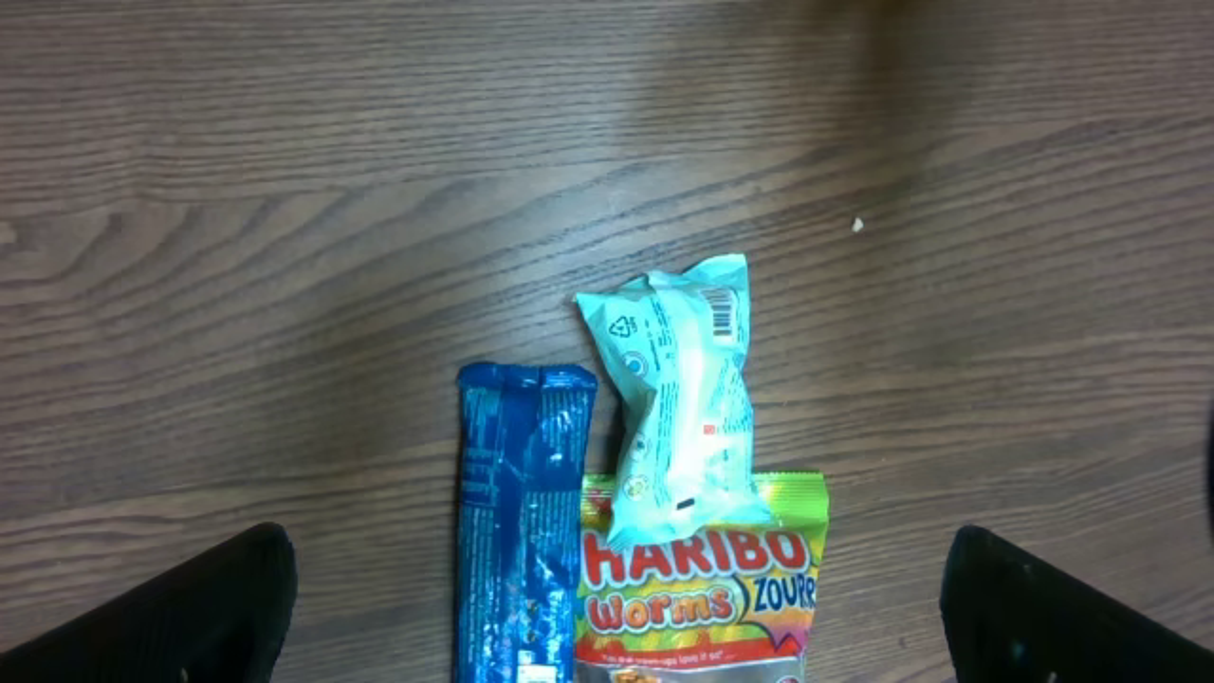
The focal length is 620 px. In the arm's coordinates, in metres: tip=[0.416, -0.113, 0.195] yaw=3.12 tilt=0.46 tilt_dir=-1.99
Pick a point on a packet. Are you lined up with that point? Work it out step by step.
Packet: at (528, 405)
Going straight down, the gripper lands at: (529, 405)
Offset right in the picture ~ -0.001 m
Offset up in the picture ~ 0.000 m
Picture right, in the arm's axes = (cos(yaw), sin(yaw)) = (cos(3.12), sin(3.12)) = (-1.000, 0.022)
Picture up, in the arm's axes = (-sin(yaw), cos(yaw)) = (-0.022, -1.000)
Move = offset right * picture right + offset up * picture up = -0.001 * (-1.000, 0.022) + 0.000 * (-0.022, -1.000) = (0.001, 0.000) m
Goal = tip + move = (0.416, -0.113) + (0.001, 0.000) = (0.417, -0.113) m
Distance to move = sqrt(0.001**2 + 0.000**2) = 0.001 m
Lined up (within 0.02 m)? 0.001 < 0.02, so yes
